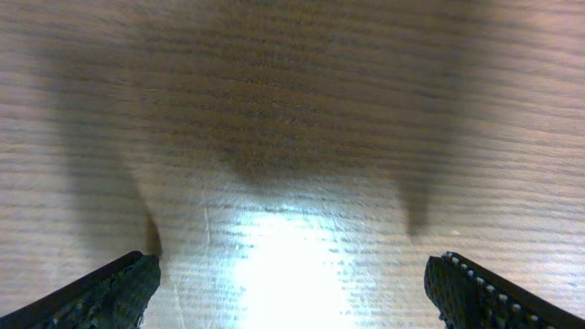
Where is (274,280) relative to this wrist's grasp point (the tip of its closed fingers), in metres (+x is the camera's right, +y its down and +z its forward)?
(-0.006, 0.008, 0.013)

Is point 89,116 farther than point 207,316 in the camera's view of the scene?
No

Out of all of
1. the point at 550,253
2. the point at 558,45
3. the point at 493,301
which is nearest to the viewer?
the point at 493,301

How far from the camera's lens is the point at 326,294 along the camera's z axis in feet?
0.370

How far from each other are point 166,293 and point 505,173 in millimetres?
128

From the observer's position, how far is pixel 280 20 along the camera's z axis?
0.081 meters

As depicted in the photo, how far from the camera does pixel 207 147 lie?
9.0 centimetres

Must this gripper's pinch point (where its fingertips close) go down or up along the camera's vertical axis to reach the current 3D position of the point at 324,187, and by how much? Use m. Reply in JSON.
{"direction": "up", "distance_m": 0.026}

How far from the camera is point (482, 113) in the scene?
97 millimetres

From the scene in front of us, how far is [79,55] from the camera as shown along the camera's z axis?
0.079 metres

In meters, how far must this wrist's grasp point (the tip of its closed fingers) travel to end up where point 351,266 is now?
0.027

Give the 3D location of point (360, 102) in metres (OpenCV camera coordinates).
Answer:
(0.020, -0.019, 0.091)

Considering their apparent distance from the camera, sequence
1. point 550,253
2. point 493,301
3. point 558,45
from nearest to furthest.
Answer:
1. point 493,301
2. point 558,45
3. point 550,253

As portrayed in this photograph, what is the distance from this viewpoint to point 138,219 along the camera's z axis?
95 mm

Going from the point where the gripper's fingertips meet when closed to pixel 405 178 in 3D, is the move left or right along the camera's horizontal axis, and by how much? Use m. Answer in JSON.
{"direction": "right", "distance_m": 0.039}

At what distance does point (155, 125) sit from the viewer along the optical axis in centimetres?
8.7

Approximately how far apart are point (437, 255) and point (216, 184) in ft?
0.284

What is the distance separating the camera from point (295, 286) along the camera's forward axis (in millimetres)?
110

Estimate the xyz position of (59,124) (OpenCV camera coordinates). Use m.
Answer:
(-0.067, -0.011, 0.084)

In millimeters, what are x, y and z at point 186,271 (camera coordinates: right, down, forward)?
(-38, 37, 103)

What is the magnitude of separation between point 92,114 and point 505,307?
0.117 m

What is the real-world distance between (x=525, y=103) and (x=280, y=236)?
93 mm

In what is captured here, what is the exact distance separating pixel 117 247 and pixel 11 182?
0.035m

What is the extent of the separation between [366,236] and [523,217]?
61 millimetres

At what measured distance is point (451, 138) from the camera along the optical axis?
0.098m

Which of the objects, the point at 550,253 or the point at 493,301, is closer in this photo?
the point at 493,301

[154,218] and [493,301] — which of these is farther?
[154,218]
